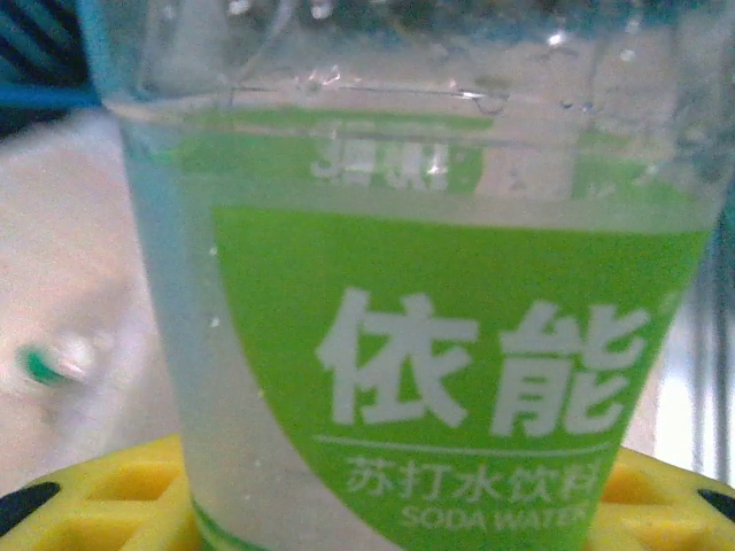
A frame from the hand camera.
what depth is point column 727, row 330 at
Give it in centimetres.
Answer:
Roughly 34.8 cm from the viewpoint.
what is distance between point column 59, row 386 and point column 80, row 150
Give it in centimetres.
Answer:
Somewhere around 23.0 cm.
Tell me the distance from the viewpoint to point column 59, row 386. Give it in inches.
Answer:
14.4 in from the camera.
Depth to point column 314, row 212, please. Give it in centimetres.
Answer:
The depth is 4.3 cm.
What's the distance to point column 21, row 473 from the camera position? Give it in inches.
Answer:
12.9 in.
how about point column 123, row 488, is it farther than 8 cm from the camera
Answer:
No
